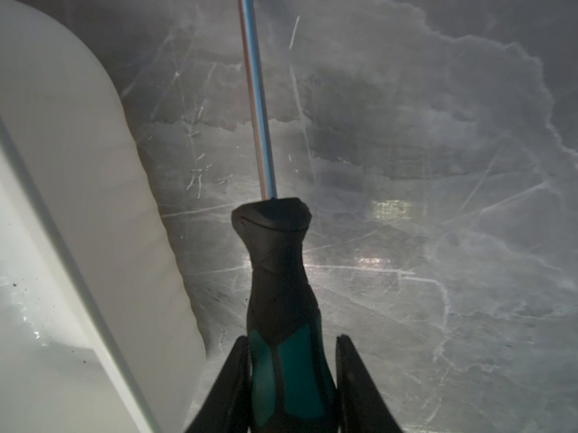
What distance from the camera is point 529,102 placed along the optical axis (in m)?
0.10

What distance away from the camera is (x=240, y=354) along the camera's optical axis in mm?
73

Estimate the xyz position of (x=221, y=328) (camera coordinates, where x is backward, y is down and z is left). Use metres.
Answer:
(-0.173, 0.073, 0.047)

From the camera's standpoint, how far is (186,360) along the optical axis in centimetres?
14.9

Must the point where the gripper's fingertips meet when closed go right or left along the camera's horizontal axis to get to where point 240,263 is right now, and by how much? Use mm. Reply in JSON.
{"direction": "left", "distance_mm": 35}

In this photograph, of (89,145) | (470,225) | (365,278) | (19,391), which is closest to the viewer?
(89,145)

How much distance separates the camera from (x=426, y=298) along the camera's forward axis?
0.14m

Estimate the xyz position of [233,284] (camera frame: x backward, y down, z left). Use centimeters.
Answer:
(-15.8, 4.0, 3.5)

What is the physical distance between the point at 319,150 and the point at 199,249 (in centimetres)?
9.2

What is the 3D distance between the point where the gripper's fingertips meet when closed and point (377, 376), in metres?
0.11

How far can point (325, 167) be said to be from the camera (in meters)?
0.12

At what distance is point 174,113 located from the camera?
124 millimetres

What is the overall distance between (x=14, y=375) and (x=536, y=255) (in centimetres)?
34.4

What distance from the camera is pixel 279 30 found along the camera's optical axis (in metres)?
0.10

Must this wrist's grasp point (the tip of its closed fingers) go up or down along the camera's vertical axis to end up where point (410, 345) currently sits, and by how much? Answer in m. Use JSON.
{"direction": "down", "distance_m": 0.028}

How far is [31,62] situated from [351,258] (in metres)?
0.15

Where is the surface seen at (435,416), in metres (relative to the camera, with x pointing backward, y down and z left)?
(-0.173, 0.137, -0.108)

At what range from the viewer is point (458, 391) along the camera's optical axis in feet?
0.53

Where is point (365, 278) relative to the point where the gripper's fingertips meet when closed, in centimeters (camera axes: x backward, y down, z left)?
(-4.5, -1.6, -3.9)

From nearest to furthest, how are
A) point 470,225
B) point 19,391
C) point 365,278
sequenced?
point 470,225, point 365,278, point 19,391

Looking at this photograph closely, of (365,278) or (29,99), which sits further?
(365,278)

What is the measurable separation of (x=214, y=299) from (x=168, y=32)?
139 millimetres

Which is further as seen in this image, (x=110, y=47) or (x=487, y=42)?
(x=110, y=47)

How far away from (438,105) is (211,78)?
10.3cm

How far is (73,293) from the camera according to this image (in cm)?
8.5

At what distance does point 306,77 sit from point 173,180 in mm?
87
